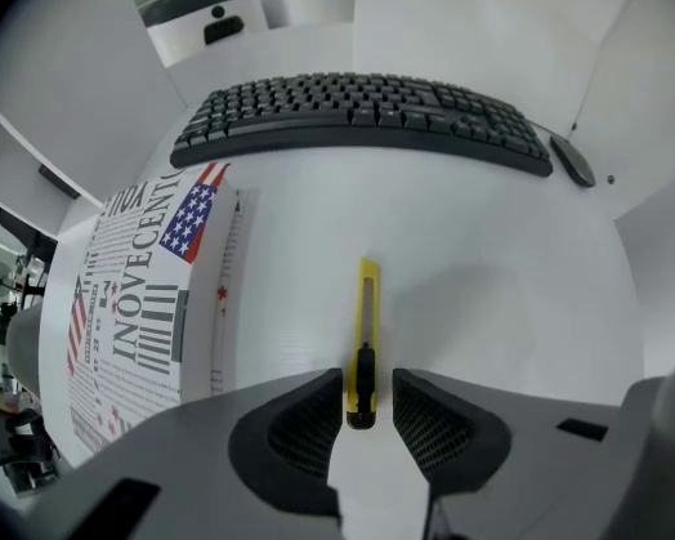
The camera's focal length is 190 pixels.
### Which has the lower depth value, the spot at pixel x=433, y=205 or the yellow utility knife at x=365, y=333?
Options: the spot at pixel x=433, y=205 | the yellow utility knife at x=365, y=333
the yellow utility knife at x=365, y=333

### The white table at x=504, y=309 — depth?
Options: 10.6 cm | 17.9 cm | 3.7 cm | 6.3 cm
10.6 cm

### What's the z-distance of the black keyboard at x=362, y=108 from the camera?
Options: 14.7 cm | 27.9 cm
14.7 cm

